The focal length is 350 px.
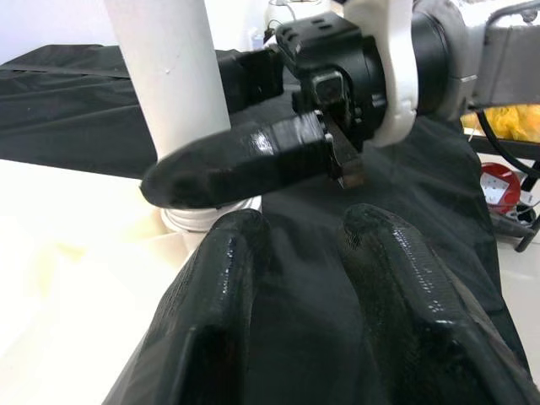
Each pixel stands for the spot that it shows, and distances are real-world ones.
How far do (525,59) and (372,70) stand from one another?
68 mm

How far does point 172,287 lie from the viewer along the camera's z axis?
69mm

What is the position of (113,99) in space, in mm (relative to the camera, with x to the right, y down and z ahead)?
(-187, -124, 408)

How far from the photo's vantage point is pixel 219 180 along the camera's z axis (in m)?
0.11

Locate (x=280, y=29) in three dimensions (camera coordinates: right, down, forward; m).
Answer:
(0.005, -0.076, 0.148)

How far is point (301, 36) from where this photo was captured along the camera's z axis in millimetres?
129

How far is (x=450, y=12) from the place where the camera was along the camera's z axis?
0.14m

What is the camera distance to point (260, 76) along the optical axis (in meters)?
0.17

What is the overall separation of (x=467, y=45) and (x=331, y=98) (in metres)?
0.06

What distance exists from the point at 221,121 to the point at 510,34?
0.394 ft

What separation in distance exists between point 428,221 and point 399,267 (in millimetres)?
178

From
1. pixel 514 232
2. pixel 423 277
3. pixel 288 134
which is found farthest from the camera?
pixel 514 232

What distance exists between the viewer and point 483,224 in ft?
0.73

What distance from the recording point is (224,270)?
0.07 m

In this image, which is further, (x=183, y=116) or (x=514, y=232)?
(x=514, y=232)

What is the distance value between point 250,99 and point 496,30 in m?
0.11

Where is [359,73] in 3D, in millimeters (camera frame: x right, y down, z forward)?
(33, -48, 126)

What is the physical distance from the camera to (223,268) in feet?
0.21

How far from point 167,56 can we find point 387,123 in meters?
0.09

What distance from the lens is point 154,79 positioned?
119 mm

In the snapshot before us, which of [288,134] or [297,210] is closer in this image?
[288,134]

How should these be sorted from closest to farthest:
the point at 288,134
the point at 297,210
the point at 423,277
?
the point at 423,277, the point at 288,134, the point at 297,210

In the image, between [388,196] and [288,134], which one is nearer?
[288,134]
